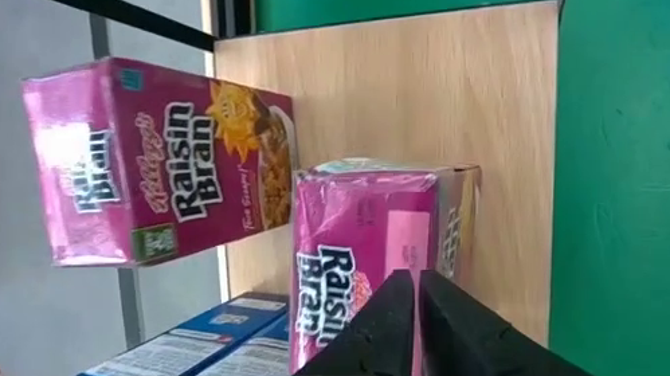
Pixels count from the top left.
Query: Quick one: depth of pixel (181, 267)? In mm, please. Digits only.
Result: 1450
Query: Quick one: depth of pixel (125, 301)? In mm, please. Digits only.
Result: 1573
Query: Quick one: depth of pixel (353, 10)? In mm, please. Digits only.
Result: 283
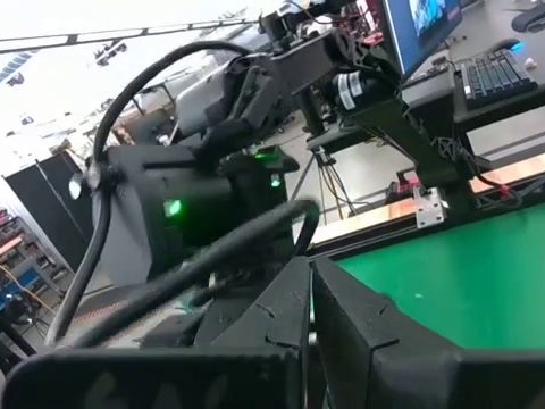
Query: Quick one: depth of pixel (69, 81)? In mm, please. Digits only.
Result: 5060
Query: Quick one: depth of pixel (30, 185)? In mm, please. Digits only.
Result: 4823
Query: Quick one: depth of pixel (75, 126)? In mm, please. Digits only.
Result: 5186
